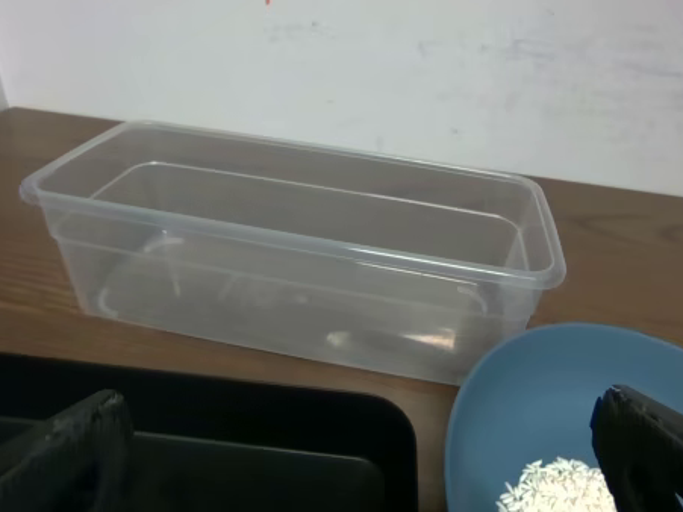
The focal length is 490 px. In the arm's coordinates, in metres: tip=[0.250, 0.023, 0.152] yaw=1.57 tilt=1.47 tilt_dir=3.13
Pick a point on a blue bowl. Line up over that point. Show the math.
Blue bowl: at (559, 406)
Where the gripper would land: below the picture
Error right in the picture ≈ 0.123 m
Error up in the picture ≈ 0.118 m
Picture right, in the arm's axes = (cos(yaw), sin(yaw)) = (cos(1.57), sin(1.57)) = (0.001, 1.000)
Picture up, in the arm's axes = (-sin(yaw), cos(yaw)) = (-1.000, 0.001)
Move = error right · picture right + error up · picture up = 0.123 · (0.001, 1.000) + 0.118 · (-1.000, 0.001) = (-0.118, 0.123) m
Goal = tip + move = (0.250, 0.023) + (-0.118, 0.123) = (0.132, 0.146) m
Length of the move = √((-0.118)² + 0.123²) = 0.170 m
Lined up already (within 0.02 m)? 0.170 ≥ 0.02, so no
